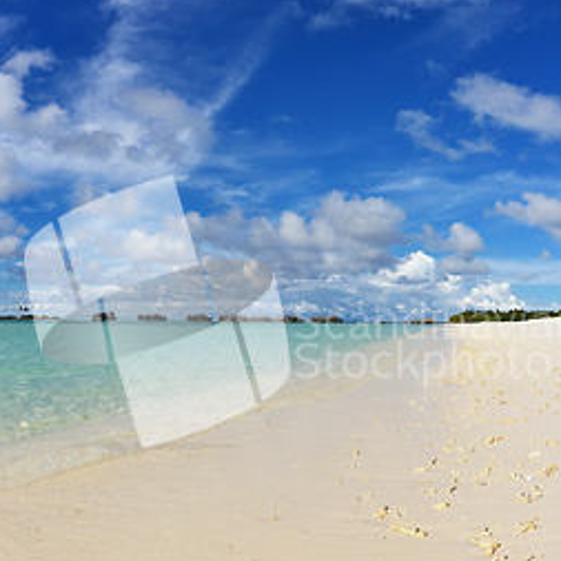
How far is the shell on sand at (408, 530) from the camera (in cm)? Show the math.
Edge pixels: (390, 526), (427, 534)
Real size ≈ 37.3 cm
Apparent size = sqrt((427 - 390)^2 + (534 - 526)^2) = 38 px
Focal length ≈ 580 px
Distance from the camera = focal length * real size / apparent size = 580 * 37.3 / 38 = 569.3 cm
